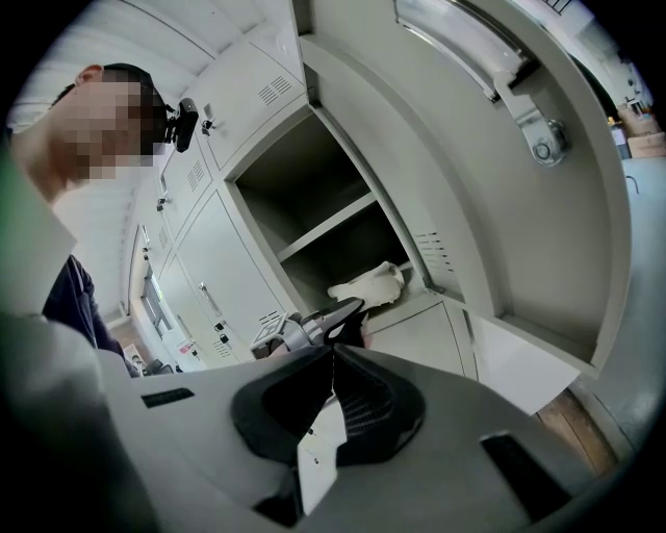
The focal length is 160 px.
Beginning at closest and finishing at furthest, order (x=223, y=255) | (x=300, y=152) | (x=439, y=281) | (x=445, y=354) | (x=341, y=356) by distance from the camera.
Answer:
(x=341, y=356) < (x=439, y=281) < (x=445, y=354) < (x=223, y=255) < (x=300, y=152)

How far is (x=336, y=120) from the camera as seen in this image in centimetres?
21.0

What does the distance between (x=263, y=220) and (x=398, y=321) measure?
0.39 meters

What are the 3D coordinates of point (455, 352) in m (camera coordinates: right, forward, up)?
(0.258, 0.261, -0.183)

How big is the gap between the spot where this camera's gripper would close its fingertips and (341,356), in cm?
2.0

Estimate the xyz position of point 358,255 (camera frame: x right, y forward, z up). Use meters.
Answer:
(0.106, 0.670, 0.047)

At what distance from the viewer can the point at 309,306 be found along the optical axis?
14.89 inches

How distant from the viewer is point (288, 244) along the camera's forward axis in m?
0.45

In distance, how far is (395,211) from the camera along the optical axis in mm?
234

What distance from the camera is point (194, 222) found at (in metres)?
0.33

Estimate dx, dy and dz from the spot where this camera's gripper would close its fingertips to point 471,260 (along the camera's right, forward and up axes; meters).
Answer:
(0.133, 0.011, 0.058)

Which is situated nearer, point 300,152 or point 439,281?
point 439,281

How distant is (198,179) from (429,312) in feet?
2.01

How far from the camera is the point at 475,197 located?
0.09 metres

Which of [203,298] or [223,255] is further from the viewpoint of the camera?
[203,298]

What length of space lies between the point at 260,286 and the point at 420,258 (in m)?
0.32

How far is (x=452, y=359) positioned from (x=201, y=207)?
0.69 meters

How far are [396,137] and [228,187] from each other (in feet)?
1.13

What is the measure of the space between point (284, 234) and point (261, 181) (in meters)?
0.17

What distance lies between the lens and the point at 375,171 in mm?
221

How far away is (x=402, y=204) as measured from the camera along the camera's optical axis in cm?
20.8

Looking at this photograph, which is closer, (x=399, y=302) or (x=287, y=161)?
(x=399, y=302)

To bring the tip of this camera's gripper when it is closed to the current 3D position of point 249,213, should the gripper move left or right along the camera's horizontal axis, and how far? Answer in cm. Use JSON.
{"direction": "left", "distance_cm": 17.9}

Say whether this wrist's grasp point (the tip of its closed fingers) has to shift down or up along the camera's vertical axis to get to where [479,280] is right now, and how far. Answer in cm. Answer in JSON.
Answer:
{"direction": "up", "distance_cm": 4.0}

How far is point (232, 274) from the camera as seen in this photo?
33.4 cm

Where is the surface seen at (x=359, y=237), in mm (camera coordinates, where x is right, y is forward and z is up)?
(108, 652, 121)

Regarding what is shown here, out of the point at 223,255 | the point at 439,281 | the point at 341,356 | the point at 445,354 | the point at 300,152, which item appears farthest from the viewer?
the point at 300,152
